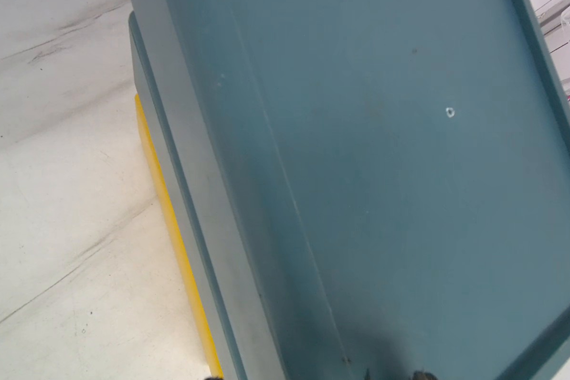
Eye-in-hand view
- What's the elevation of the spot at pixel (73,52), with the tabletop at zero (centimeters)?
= 0.0
